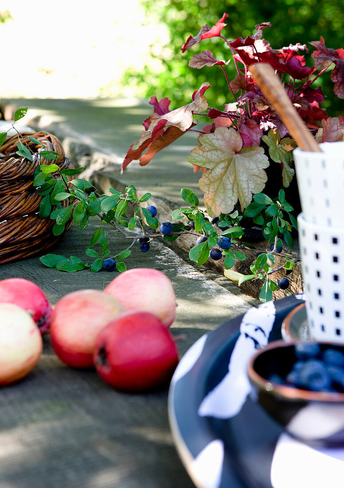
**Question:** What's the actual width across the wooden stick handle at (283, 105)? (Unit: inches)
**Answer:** ~0.5 in

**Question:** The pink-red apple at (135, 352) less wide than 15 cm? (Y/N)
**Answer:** Y

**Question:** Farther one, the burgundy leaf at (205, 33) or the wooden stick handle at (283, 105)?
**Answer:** the burgundy leaf

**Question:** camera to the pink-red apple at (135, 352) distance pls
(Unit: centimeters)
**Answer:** ~50.5 cm

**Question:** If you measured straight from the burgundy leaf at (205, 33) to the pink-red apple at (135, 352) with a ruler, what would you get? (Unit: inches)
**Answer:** ~15.8 in

